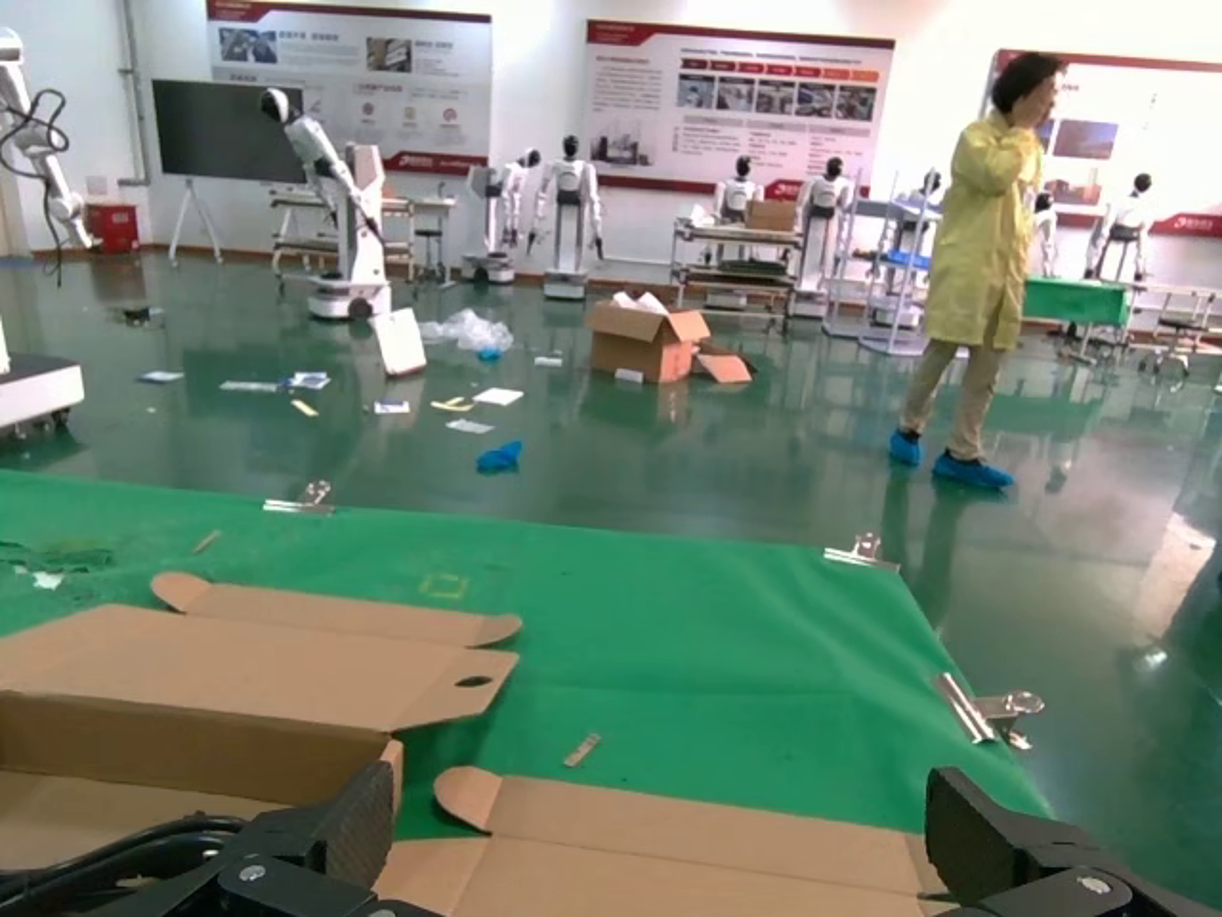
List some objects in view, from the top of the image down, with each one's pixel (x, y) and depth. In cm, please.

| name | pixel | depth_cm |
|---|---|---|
| wall poster board | [415, 85] | 626.6 |
| wall poster board | [671, 107] | 610.6 |
| wall poster board | [1116, 119] | 539.6 |
| black display screen | [222, 130] | 615.8 |
| white humanoid robot | [571, 180] | 635.4 |
| white humanoid robot | [352, 191] | 511.8 |
| white humanoid robot | [501, 193] | 641.8 |
| white humanoid robot | [821, 201] | 600.8 |
| white humanoid robot | [1129, 220] | 542.8 |
| red box | [113, 226] | 623.0 |
| clear plastic bag | [470, 331] | 498.5 |
| open cardboard box | [655, 346] | 426.1 |
| white humanoid robot | [37, 388] | 281.9 |
| metal binder clip | [312, 499] | 82.6 |
| open cardboard box | [117, 721] | 42.0 |
| open cardboard box | [547, 849] | 40.8 |

